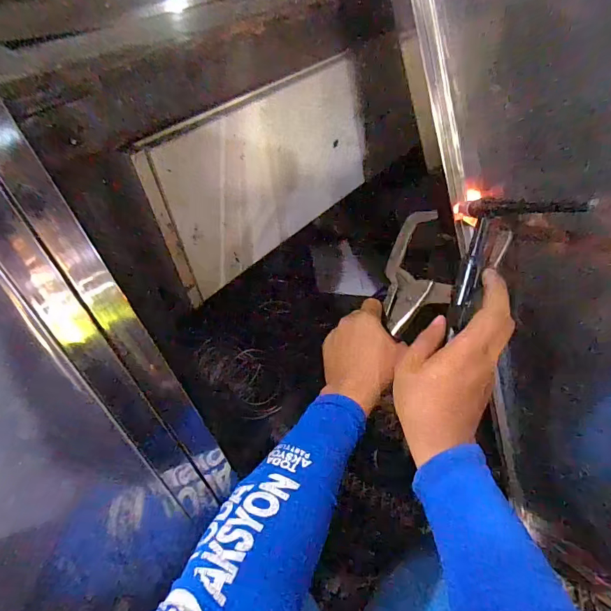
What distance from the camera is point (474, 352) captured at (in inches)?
13.88

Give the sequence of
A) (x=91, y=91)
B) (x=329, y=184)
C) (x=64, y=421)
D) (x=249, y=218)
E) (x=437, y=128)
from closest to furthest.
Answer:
(x=64, y=421), (x=91, y=91), (x=437, y=128), (x=249, y=218), (x=329, y=184)

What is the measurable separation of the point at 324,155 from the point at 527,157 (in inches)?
11.68

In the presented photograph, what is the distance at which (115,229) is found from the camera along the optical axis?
42.1cm

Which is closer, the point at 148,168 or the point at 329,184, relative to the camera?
the point at 148,168

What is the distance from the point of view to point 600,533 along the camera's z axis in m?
0.668

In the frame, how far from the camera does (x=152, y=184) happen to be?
1.436 ft

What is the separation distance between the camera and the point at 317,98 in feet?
1.868

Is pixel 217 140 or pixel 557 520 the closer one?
pixel 217 140

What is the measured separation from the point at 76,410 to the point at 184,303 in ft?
0.757

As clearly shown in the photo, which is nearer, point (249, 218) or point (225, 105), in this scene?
point (225, 105)

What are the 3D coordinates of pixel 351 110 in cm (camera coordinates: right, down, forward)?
(7.2, -30.0, 64.0)

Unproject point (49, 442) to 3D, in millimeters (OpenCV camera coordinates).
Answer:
(-190, 102, 308)

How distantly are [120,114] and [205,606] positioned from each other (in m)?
0.417

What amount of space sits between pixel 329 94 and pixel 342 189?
0.161 m

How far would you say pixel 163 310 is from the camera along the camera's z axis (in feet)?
1.680

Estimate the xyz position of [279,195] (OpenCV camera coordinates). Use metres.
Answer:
(-0.038, -0.159, 0.599)

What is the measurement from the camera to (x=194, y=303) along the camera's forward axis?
55.0cm

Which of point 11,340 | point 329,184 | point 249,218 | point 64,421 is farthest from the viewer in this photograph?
point 329,184

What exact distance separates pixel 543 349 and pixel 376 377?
19.33 inches

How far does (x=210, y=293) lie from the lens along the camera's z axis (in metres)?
0.566

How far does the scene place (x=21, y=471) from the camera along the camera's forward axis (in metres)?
0.295

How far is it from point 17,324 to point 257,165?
35.0 cm
